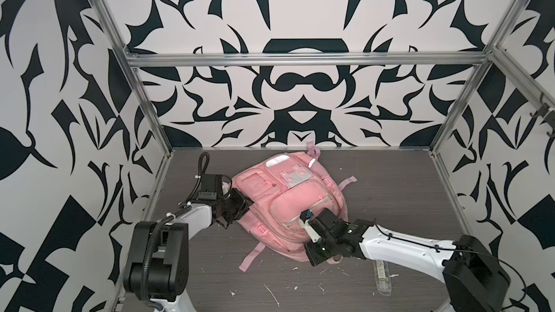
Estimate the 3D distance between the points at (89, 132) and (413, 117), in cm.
114.7
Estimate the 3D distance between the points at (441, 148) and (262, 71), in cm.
84.9
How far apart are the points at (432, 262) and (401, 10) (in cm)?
75.3
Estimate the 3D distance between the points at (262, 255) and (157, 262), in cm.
47.2
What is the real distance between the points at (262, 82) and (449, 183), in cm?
87.2
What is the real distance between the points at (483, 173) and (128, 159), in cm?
124.9
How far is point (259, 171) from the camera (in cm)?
105.0
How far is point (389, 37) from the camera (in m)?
0.92
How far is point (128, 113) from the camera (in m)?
0.99
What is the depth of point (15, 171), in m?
0.58
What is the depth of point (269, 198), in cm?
95.7
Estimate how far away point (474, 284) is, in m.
0.45
